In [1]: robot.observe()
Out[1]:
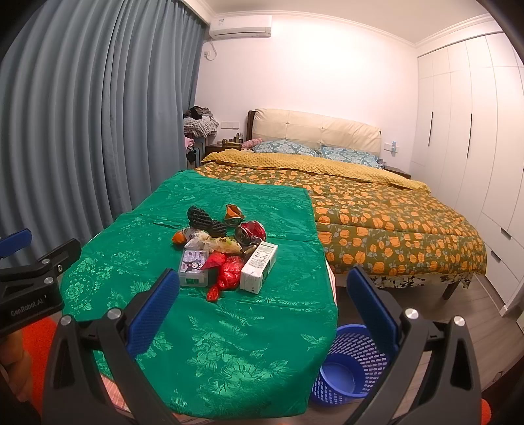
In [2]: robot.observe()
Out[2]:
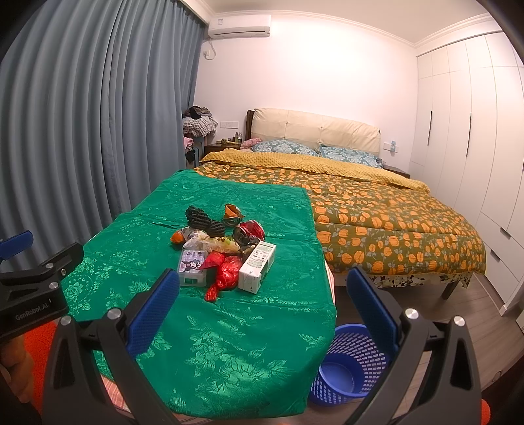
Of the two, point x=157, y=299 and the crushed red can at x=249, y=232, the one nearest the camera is point x=157, y=299.
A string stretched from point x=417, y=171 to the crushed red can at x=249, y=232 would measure 2791mm.
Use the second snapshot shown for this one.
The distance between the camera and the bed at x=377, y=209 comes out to 803mm.
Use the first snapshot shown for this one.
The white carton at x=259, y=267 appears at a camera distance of 376mm.
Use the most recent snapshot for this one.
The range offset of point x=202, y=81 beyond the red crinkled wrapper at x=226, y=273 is 1931mm.
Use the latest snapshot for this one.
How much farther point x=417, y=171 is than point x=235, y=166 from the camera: 804mm.
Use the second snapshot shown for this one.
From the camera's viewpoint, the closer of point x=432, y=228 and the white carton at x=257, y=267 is the white carton at x=257, y=267.
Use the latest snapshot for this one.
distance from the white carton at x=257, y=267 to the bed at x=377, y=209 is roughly 688mm
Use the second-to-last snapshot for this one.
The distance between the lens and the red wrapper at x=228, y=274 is 374mm.
